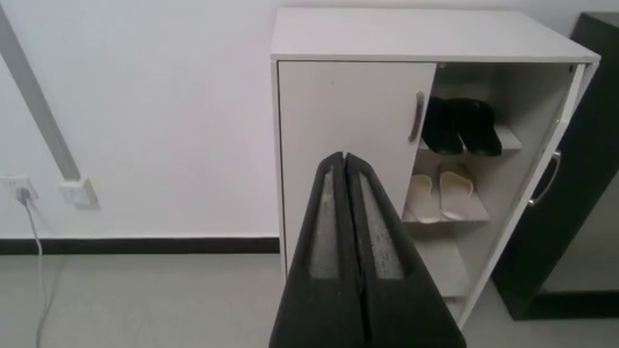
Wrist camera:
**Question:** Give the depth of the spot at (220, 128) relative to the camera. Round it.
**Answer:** approximately 88 cm

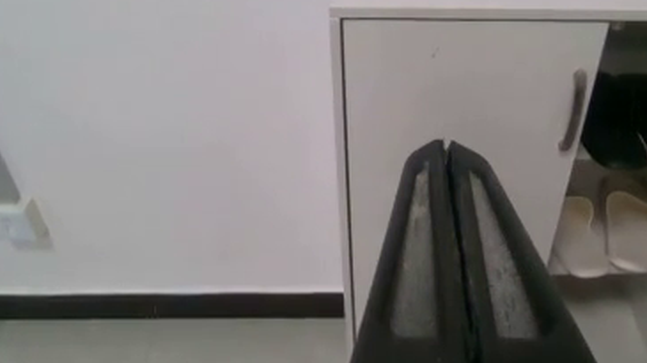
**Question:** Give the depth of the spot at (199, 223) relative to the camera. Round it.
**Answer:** approximately 99 cm

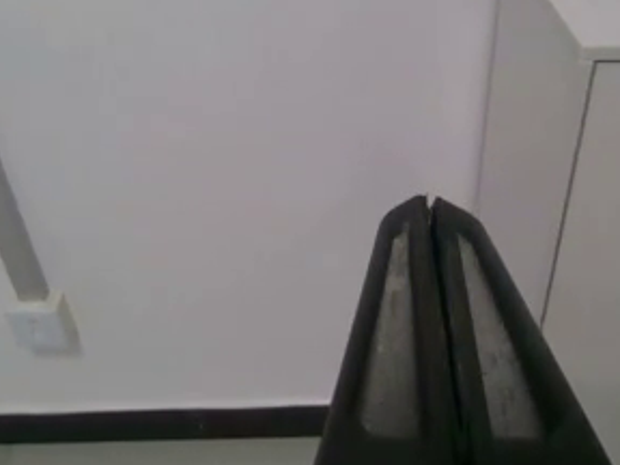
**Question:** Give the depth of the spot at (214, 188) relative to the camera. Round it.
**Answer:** approximately 80 cm

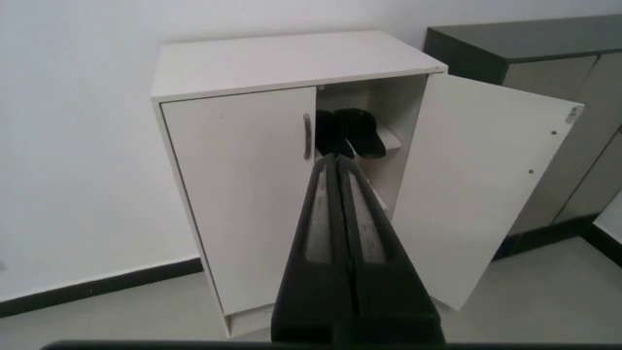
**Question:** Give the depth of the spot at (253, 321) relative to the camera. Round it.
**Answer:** approximately 92 cm

